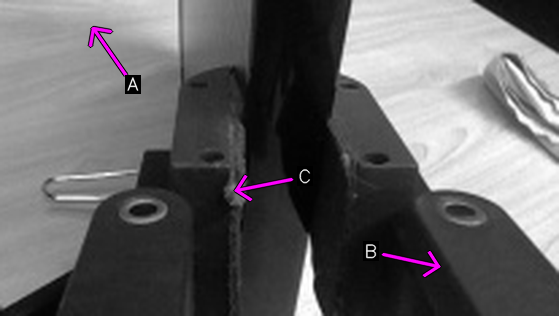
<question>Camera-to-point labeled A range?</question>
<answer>41.2 centimetres.</answer>
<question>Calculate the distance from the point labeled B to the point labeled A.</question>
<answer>39.1 centimetres.</answer>
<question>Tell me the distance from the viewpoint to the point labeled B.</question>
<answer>6.8 centimetres.</answer>
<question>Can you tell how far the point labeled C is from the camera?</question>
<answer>7.9 centimetres.</answer>
